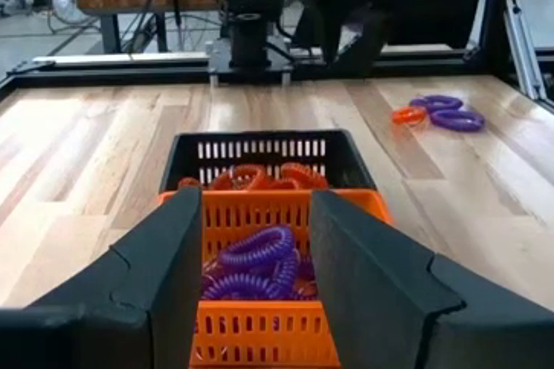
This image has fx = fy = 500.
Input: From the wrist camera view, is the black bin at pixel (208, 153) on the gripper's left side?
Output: Yes
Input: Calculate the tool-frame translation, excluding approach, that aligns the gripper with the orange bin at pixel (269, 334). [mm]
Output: 16 right and 142 down
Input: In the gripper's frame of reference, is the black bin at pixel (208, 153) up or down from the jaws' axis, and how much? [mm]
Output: 125 down
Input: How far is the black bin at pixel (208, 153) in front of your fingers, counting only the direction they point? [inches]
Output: 13.1
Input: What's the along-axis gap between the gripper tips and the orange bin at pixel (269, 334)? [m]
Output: 0.117
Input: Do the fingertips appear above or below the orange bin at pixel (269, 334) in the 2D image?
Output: Above
